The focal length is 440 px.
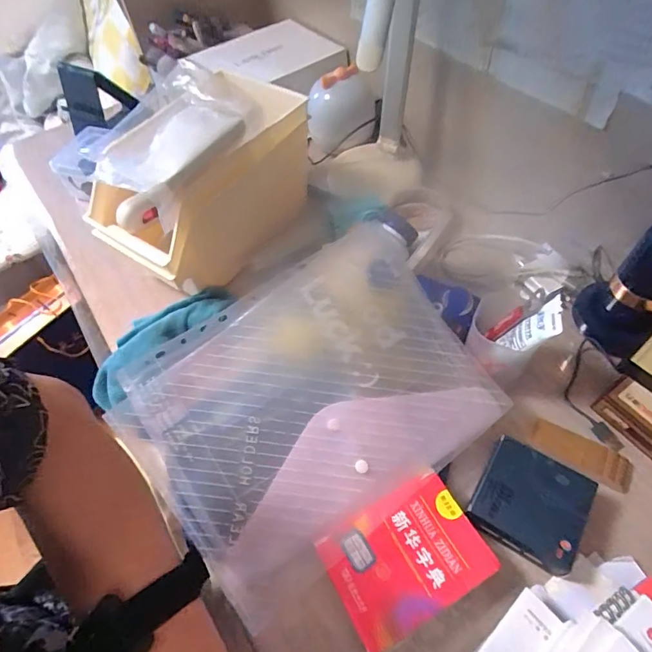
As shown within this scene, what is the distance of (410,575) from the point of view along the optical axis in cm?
38.6

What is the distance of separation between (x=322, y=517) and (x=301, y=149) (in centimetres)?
46.6

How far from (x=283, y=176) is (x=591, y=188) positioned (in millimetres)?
377

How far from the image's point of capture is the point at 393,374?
0.439m

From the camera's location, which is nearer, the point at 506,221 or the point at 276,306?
the point at 276,306

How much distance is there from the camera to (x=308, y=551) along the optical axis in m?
0.403

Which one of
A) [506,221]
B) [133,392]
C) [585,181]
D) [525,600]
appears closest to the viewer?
[525,600]

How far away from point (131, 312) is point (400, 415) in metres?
0.443

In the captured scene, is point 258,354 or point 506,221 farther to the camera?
point 506,221

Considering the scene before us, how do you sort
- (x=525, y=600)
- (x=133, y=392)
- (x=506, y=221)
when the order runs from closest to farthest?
(x=525, y=600), (x=133, y=392), (x=506, y=221)

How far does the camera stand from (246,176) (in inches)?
20.77

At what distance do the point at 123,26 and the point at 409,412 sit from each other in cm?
125.9

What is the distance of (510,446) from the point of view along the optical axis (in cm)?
43.4

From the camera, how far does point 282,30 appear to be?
761 millimetres

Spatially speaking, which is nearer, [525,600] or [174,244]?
[525,600]

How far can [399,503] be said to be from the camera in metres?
0.416

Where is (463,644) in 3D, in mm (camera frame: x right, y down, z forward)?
(120, 277, 387)

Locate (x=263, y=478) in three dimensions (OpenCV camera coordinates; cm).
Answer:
(-5.9, 14.5, 42.3)

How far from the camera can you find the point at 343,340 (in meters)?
0.441

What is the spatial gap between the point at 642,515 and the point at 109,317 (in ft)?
2.309

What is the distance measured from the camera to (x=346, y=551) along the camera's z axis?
39.7cm

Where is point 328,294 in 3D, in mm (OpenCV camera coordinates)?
(2, -31, 443)

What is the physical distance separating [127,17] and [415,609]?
1369mm
